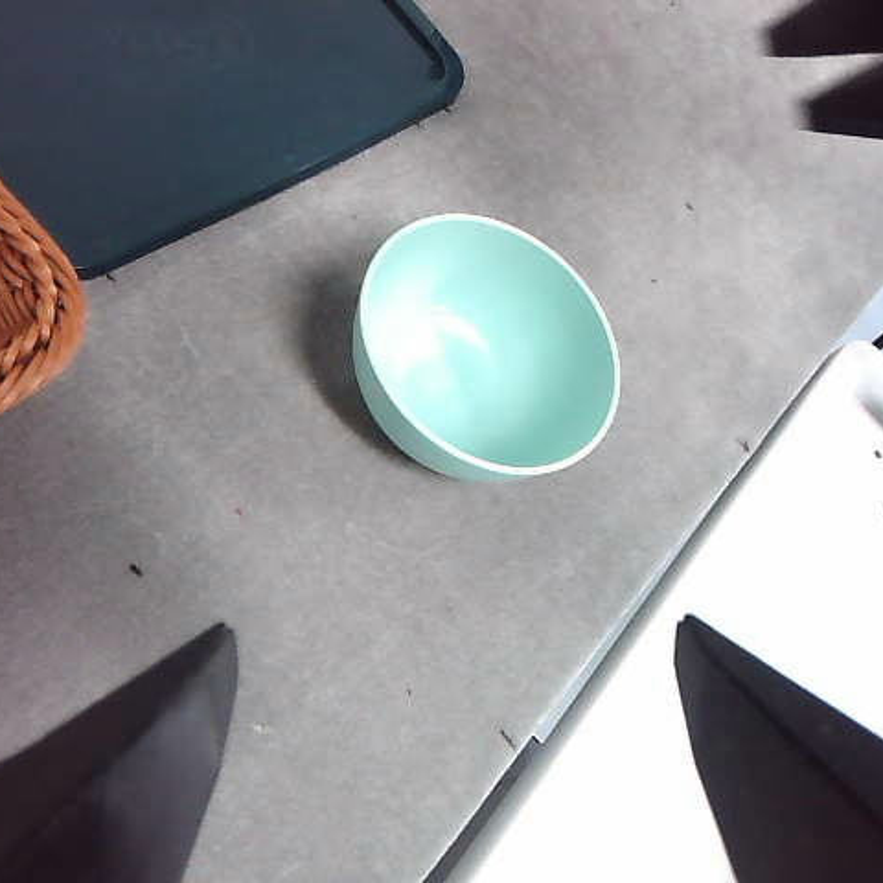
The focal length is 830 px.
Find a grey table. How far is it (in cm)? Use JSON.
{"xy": [225, 552], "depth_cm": 31.9}
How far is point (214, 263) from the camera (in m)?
0.364
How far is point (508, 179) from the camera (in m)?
0.463
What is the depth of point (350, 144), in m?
0.418
